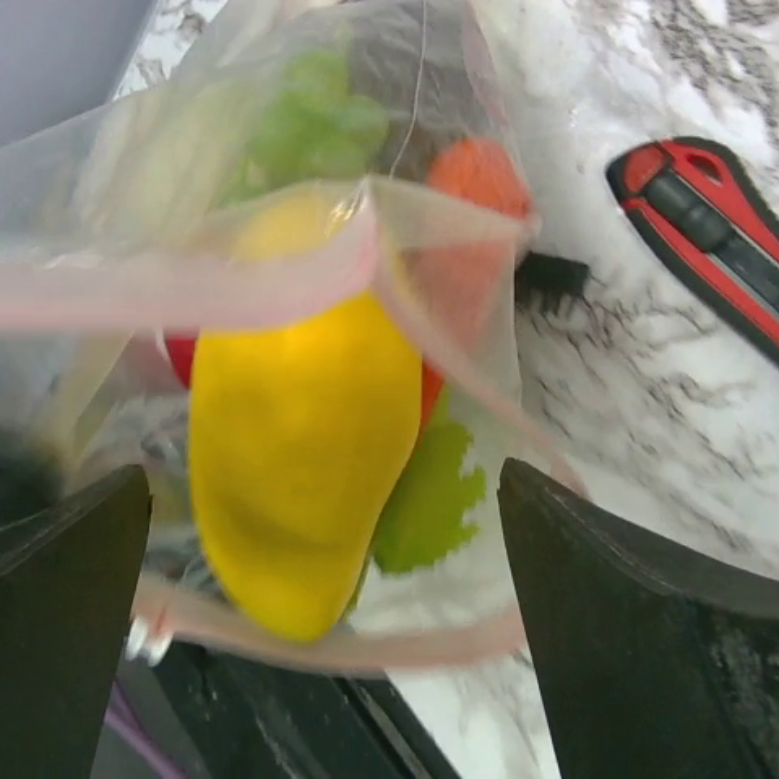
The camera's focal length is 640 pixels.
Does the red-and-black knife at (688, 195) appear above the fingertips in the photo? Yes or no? Yes.
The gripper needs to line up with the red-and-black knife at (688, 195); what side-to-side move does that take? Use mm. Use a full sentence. With respect to the gripper tips, the lateral displacement of the red-and-black knife is 131 mm to the right.
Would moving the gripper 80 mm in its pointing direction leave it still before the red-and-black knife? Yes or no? Yes.
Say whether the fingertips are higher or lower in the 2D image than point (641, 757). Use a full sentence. The fingertips are higher in the 2D image.
